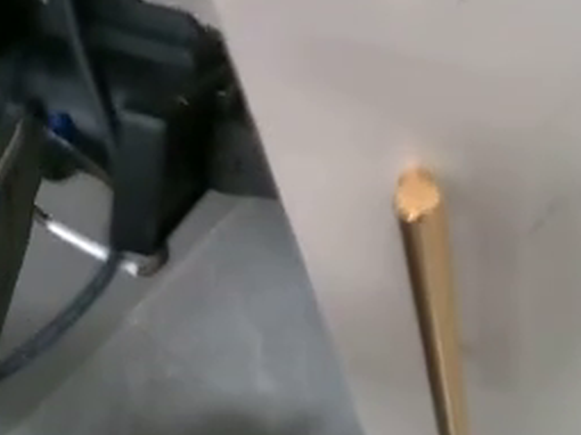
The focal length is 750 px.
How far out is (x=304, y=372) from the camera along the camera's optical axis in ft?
2.899

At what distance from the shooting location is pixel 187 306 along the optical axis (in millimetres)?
976

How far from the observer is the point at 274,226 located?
1.015m

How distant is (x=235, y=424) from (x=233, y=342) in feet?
0.339

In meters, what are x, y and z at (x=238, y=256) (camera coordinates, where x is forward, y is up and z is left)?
(0.999, -0.050, 0.070)

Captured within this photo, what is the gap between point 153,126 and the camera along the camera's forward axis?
0.236 m

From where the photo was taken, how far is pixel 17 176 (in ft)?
0.342

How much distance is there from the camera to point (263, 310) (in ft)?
3.091

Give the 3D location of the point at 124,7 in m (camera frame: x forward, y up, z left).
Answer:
(0.246, 0.071, 0.056)

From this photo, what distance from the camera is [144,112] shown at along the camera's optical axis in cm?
23.7

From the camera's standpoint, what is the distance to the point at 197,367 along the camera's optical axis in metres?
0.922

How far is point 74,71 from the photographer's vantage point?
0.809ft

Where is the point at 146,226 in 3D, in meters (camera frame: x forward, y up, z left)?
(0.255, -0.003, 0.049)
